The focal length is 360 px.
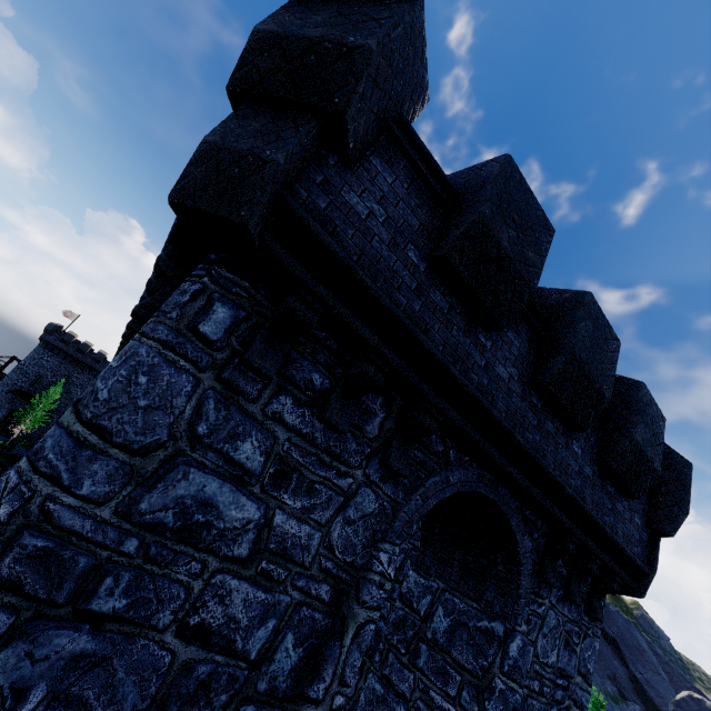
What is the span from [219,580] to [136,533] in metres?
0.83

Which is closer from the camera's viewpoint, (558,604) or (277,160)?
(277,160)

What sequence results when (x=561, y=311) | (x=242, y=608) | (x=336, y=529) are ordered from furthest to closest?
1. (x=561, y=311)
2. (x=336, y=529)
3. (x=242, y=608)

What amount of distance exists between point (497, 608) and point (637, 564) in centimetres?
356

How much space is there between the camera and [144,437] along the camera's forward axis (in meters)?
2.83

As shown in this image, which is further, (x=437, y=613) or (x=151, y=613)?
(x=437, y=613)

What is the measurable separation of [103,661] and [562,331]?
6284 mm

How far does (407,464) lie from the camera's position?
418 cm

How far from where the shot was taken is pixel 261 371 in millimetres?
3230

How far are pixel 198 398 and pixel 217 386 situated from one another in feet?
0.61

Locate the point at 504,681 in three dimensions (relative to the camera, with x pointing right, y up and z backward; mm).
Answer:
(2108, -4600, -5016)

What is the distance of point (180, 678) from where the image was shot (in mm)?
2848

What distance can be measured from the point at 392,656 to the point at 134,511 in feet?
19.3

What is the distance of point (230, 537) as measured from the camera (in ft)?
10.3

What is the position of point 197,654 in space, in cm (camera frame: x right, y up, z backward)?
(-130, -247, -293)

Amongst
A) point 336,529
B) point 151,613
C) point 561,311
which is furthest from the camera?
point 561,311

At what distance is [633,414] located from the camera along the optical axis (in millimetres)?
6363

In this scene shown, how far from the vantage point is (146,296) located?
546cm

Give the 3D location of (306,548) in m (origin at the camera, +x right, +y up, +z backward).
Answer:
(-0.49, -1.93, -3.55)

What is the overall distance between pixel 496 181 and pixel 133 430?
14.9 ft

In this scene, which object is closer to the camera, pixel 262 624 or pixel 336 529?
pixel 262 624

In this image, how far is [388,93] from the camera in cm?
371

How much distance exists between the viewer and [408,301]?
156 inches
